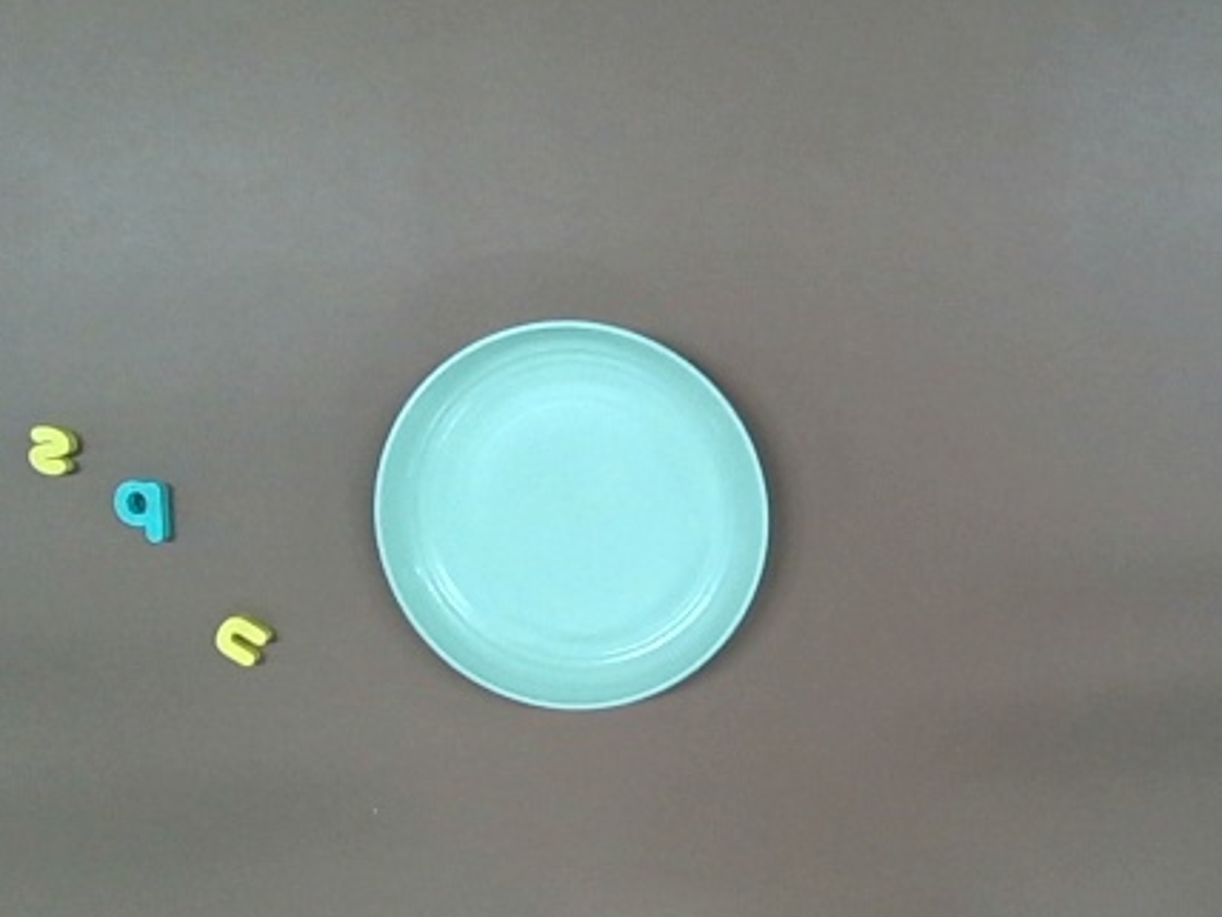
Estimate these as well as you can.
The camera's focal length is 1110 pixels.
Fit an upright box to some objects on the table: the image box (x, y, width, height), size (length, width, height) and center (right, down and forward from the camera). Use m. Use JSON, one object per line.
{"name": "turquoise plate", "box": [374, 320, 394, 388], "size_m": [0.195, 0.194, 0.017], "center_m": [-0.019, 0.032, 0.579]}

